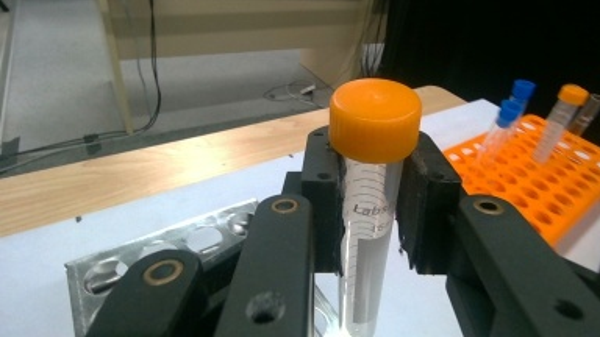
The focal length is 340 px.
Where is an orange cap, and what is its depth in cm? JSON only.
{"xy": [375, 105], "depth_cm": 8.7}
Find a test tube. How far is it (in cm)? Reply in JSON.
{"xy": [574, 95], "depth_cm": 31.4}
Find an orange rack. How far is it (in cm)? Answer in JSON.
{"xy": [553, 189], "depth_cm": 32.2}
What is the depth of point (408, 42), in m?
1.420
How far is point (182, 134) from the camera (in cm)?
150.8
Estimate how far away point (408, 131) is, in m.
0.085
